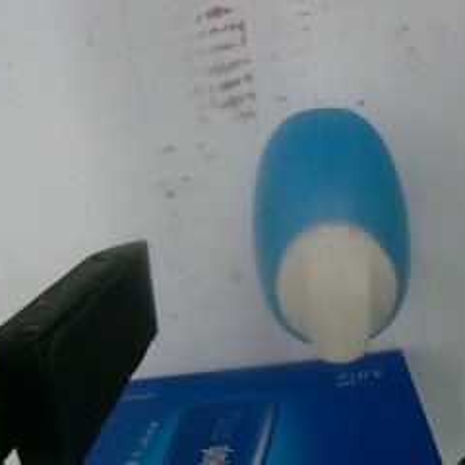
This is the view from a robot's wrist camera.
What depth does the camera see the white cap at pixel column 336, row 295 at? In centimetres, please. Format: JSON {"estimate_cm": 10.8}
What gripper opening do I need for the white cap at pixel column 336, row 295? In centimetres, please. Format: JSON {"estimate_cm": 3.3}
